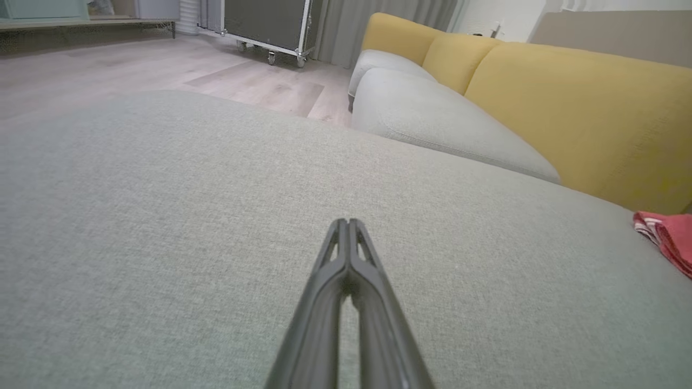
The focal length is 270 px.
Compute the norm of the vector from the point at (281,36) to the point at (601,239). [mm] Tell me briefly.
Around 2639mm, point to point.

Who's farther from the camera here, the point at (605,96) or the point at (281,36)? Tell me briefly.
The point at (281,36), I'd say.

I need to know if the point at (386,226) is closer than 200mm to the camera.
no

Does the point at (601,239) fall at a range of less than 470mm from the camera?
yes

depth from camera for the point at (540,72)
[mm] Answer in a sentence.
The point at (540,72) sits about 963mm away.

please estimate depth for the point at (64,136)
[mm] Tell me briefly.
About 243mm from the camera.

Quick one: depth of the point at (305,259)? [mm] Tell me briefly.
Approximately 191mm.

